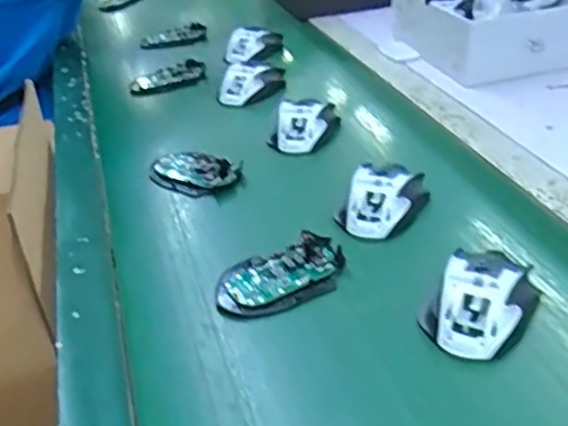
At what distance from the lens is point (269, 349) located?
0.50 m

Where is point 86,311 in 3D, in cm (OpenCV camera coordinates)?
(-16.9, 8.4, 55.5)

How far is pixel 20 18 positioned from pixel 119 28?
1.139ft

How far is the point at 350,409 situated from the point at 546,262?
22.7cm

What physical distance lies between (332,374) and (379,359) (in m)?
0.04

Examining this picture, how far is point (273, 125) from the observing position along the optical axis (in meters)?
0.79

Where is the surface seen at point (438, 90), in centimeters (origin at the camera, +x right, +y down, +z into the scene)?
(20.4, -16.3, 87.9)

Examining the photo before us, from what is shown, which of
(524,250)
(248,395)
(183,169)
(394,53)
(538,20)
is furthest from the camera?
(394,53)

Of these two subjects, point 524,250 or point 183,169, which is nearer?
point 524,250

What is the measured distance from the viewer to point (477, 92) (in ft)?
2.83

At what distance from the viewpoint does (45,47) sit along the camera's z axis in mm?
1165

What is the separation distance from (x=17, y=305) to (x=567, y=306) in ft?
1.63

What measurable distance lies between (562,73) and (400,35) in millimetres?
273

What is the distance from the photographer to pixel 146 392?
47.9 cm

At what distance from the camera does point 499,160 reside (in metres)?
0.71

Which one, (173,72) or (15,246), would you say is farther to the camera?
(173,72)

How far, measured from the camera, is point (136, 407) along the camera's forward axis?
1.535 feet

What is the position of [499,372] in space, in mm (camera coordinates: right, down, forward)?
(150, 111, 461)

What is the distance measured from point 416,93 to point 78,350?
22.05 inches

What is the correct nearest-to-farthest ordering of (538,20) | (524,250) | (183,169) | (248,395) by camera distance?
(248,395) < (524,250) < (183,169) < (538,20)

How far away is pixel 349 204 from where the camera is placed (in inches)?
24.55

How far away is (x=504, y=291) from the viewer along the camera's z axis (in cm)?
48.7

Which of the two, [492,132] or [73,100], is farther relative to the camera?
[73,100]
